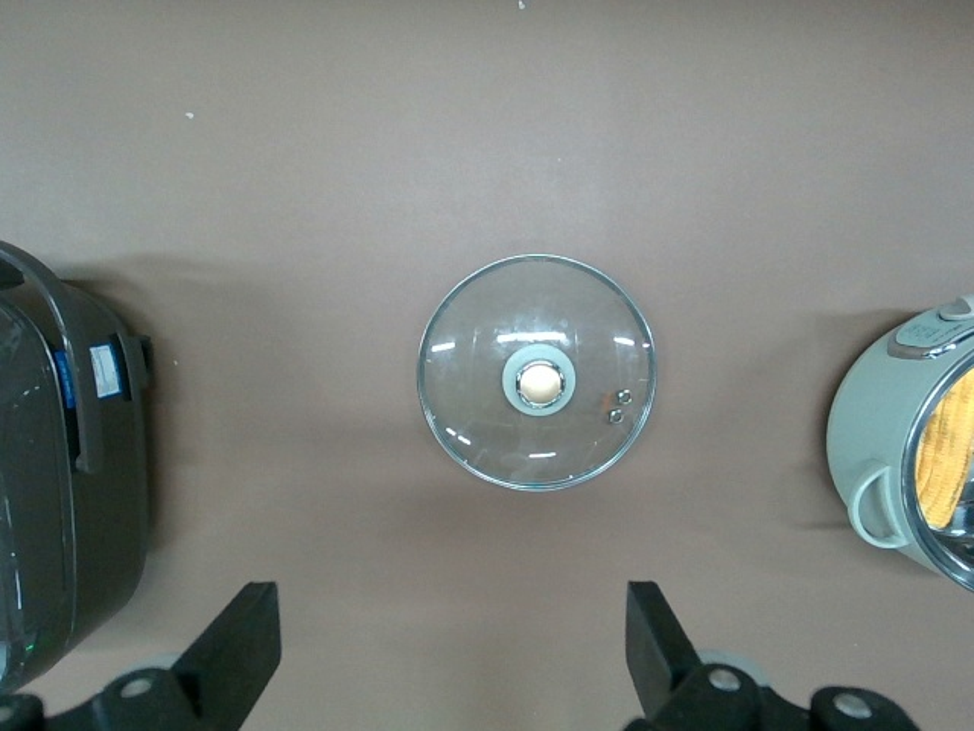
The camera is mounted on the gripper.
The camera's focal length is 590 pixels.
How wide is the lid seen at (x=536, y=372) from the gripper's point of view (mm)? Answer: About 238 millimeters, judging by the image.
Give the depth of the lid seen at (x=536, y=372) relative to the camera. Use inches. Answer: 22.3 inches.
